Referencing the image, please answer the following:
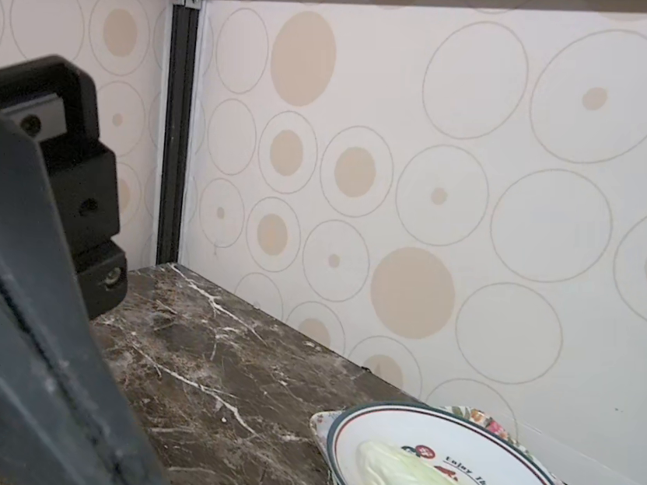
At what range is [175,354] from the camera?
59.2 cm

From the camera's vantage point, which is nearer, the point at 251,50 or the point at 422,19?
the point at 422,19

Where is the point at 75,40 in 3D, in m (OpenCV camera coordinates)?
(-0.343, -0.261, 0.695)

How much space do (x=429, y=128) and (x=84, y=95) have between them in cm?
54.6

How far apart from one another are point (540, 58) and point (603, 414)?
1.071ft

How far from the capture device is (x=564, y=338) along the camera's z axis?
58.7 cm

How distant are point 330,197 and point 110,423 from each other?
65.4 centimetres

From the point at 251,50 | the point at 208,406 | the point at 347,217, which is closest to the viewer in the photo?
the point at 208,406

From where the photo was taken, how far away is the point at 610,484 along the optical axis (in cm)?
57.0

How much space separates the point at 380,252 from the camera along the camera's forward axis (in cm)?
69.2

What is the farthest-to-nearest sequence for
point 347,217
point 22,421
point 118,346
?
1. point 347,217
2. point 118,346
3. point 22,421

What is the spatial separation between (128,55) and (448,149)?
47.4 cm

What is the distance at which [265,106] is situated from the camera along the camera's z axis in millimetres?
772

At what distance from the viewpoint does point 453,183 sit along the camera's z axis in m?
0.635

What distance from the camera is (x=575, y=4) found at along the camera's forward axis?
55.5cm

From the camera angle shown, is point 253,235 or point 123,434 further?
point 253,235

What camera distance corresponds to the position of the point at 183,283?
800 mm

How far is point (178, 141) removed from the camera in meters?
0.856

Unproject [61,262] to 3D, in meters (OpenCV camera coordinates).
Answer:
(-0.049, 0.003, 0.090)

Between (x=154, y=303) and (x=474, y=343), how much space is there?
0.410 m

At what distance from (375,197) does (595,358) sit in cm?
27.8

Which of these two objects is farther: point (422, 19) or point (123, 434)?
point (422, 19)

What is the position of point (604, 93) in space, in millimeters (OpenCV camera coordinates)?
(235, -117, 551)
